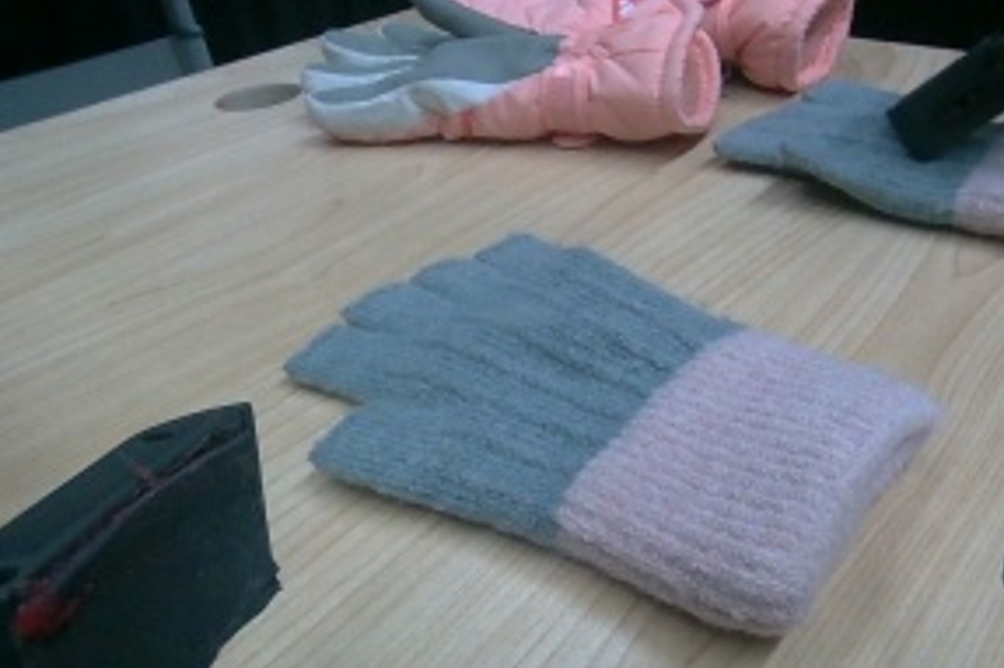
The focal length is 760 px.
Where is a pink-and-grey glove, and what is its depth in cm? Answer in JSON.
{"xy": [481, 78], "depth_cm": 33.6}
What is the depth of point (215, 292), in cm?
26.3
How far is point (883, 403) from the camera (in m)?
0.16
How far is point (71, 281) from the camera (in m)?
0.28
